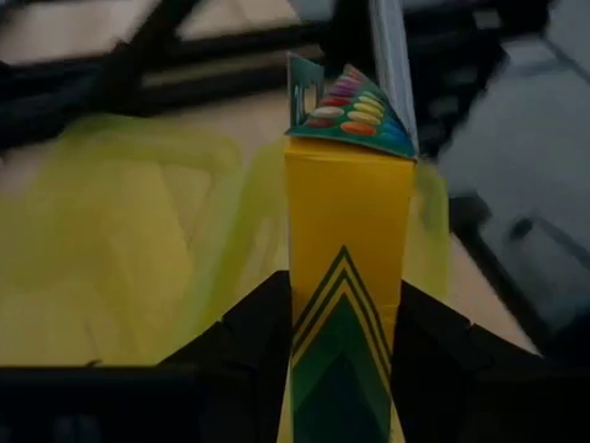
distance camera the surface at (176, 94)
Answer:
341 millimetres
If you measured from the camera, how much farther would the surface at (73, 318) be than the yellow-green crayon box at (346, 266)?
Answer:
169 millimetres
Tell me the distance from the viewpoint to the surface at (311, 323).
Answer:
79 millimetres
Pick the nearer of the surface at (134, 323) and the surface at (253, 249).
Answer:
The surface at (134, 323)
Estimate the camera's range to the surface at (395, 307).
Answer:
82 millimetres
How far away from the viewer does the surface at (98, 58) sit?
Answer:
338 millimetres
